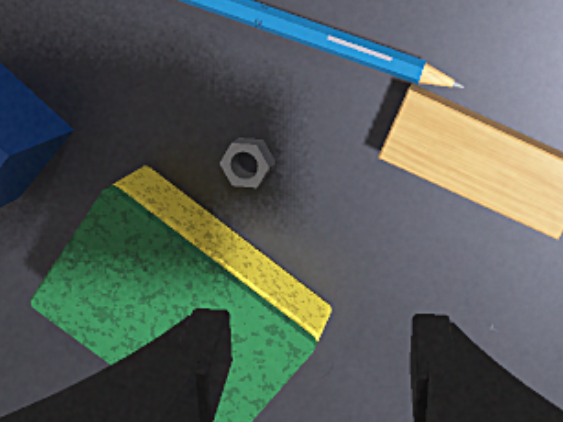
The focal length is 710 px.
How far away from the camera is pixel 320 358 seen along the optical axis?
0.942ft

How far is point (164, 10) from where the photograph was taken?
25.7cm

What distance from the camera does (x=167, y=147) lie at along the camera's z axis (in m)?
0.274

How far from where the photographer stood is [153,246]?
25.2 centimetres

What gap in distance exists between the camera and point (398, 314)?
0.891 feet

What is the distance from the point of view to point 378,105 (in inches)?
9.73

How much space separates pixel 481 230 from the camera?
252mm

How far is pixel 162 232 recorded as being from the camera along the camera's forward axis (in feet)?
0.820
